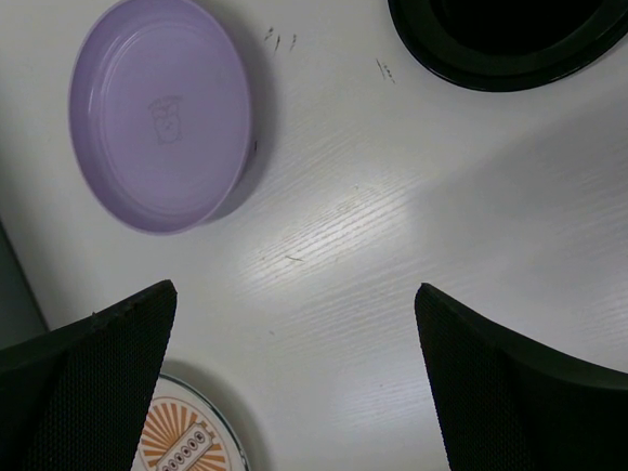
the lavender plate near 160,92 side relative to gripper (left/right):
left
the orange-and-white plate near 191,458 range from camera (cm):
43
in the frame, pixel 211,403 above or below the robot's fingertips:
below
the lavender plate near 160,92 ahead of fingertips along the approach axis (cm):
26
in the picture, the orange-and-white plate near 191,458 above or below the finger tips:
below
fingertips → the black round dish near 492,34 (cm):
22
